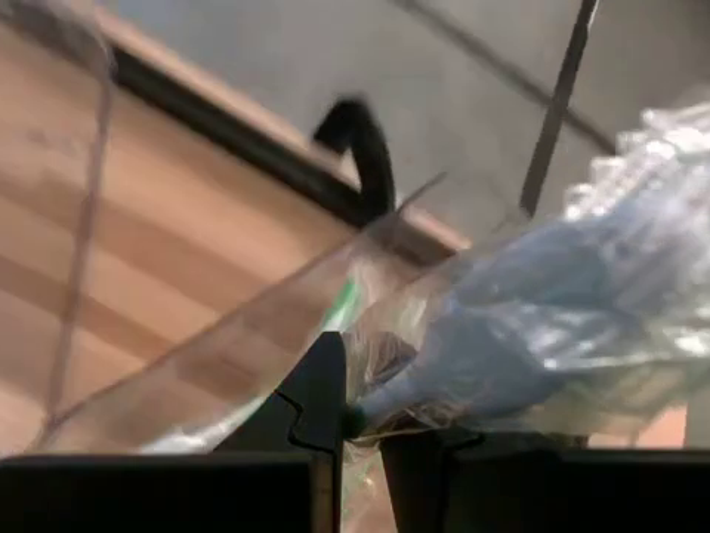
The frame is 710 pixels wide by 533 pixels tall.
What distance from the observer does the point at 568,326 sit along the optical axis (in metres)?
0.073

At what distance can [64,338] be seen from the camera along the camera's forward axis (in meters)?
0.247

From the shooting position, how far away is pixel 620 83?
6.765ft

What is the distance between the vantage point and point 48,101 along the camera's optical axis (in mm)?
275

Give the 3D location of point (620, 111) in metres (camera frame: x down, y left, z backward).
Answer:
(-0.625, -1.068, -2.012)

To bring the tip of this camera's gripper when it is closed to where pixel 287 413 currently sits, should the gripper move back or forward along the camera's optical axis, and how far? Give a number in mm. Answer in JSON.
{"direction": "back", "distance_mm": 44}

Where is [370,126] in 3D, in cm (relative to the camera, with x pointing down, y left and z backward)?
(-8.9, -0.9, -30.7)

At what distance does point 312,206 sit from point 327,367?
25.5 cm

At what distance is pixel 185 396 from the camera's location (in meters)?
0.264

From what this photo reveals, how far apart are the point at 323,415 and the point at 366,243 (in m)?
0.265

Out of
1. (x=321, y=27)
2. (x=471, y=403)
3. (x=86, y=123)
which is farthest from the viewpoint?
(x=321, y=27)

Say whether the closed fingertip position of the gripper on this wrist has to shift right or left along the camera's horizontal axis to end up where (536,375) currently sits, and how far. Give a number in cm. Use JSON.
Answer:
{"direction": "right", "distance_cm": 2.4}

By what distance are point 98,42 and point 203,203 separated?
12.1 cm

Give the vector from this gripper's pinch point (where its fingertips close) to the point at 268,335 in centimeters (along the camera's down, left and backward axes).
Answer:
(2.4, 5.5, -18.2)

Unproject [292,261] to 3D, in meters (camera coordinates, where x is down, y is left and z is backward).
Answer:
(-0.003, 0.041, -0.310)

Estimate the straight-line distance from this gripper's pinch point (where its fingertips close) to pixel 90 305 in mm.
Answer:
210

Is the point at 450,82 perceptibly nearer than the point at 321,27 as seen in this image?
No

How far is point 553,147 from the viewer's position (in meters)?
1.790

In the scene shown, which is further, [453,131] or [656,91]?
[656,91]

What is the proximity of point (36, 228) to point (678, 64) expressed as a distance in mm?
2771

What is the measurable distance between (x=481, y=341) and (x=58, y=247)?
0.863 feet

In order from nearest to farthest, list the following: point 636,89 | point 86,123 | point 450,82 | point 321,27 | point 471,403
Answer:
point 471,403 < point 86,123 < point 321,27 < point 450,82 < point 636,89

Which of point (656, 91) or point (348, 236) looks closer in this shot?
point (348, 236)

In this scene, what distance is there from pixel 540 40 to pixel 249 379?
2.031 metres

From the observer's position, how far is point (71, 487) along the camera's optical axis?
3.3 cm

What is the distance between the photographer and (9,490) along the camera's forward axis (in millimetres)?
32

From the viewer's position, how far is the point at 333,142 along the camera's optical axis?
1.054 ft
